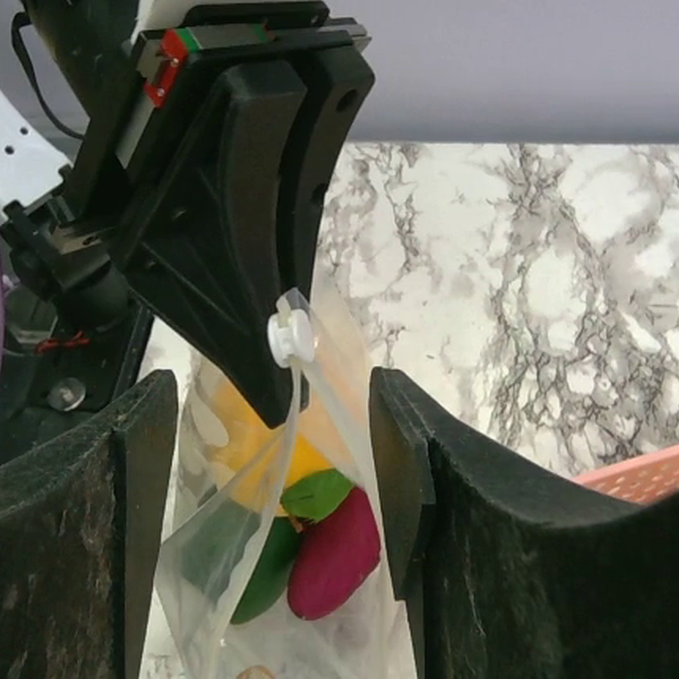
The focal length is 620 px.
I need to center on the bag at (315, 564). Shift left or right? right
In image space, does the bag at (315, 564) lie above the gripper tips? no
